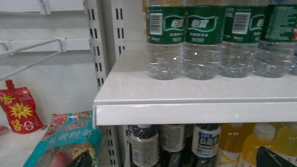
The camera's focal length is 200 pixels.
Q1. How far does the tea bottles at (145,159) lie from the point of view of this shot (centimetres)?
A1. I'd estimate 43.6cm.

Q2. For the next grasp on the tea bottles at (145,159), shift left or shift right?
A2. Going by the photo, left.

Q3. In the end effector's frame, where vertically is the tea bottles at (145,159) compared with the gripper's line of pointing (centimetres)?
A3. 23.7cm down.

